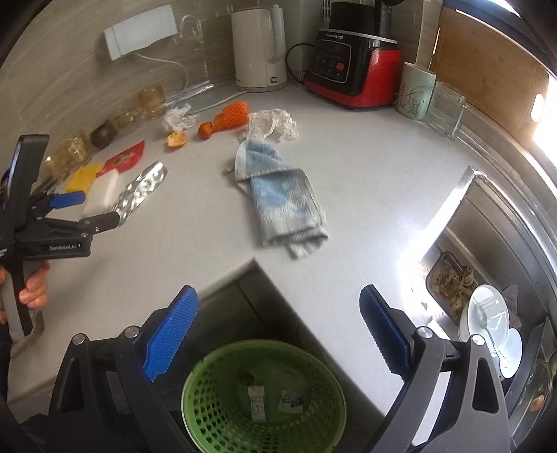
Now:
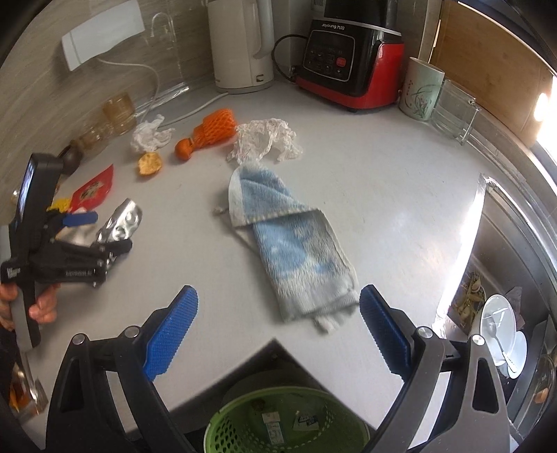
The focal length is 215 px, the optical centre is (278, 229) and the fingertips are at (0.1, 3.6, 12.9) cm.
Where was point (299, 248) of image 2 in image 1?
[283, 195]
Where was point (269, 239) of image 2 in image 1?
[260, 187]
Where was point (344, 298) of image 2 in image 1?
[312, 230]
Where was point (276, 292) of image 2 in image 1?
[259, 221]
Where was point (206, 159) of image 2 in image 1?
[223, 138]
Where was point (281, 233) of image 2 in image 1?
[271, 185]
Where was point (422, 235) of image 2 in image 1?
[394, 201]
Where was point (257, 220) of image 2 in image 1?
[254, 175]
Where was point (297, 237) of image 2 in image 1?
[282, 188]
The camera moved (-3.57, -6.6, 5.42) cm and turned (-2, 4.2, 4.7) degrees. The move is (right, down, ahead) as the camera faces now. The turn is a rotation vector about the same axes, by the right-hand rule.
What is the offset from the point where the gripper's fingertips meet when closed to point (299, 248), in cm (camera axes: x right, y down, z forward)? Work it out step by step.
In image 1: (283, 195)
Lens distortion: small
Corrected for the turn = (283, 195) rotated by (2, -4.2, -4.7) degrees = (264, 188)
Parallax in y = 188 − 248 = -60 px
Pixels from centre = 188 − 229 = -41 px
Depth = (focal length × move down − pixels from centre × move ahead) / parallax = (215 × (-6.6) − (-41) × 5.42) / (-60) = (-1419 − (-222.22)) / (-60) = -1196.78 / (-60) = 19.9 cm
Right of the camera = (x − centre x) × depth / focal length = (299 − 278) × 19.9 / 215 = 1.9 cm
Down from the camera = (y − centre y) × depth / focal length = (248 − 229) × 19.9 / 215 = 1.8 cm
Offset = (right, down, depth) − fingertips = (1.9, 1.8, 19.9) − (0.1, 3.6, 12.9) = (1.8, -1.8, 7.0) cm
Would the fingertips close on that exact spot? no
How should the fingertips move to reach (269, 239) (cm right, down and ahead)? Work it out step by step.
In image 1: (260, 187)
Lens distortion: small
Corrected for the turn = (260, 187) rotated by (2, -4.2, -4.7) degrees = (240, 181)
Parallax in y = 181 − 239 = -58 px
Pixels from centre = 181 − 229 = -48 px
Depth = (focal length × move down − pixels from centre × move ahead) / parallax = (215 × (-6.6) − (-48) × 5.42) / (-58) = (-1419 − (-260.16)) / (-58) = -1158.84 / (-58) = 20.0 cm
Right of the camera = (x − centre x) × depth / focal length = (269 − 278) × 20.0 / 215 = -0.8 cm
Down from the camera = (y − centre y) × depth / focal length = (239 − 229) × 20.0 / 215 = 0.9 cm
Offset = (right, down, depth) − fingertips = (-0.8, 0.9, 20.0) − (0.1, 3.6, 12.9) = (-0.9, -2.7, 7.1) cm
Would the fingertips close on that exact spot? no
